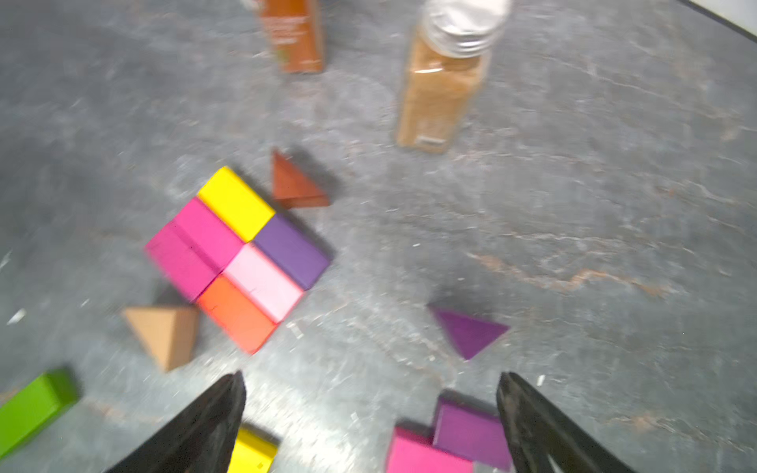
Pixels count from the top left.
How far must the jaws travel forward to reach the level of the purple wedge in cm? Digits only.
8.2
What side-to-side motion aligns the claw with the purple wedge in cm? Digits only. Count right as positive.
7.2
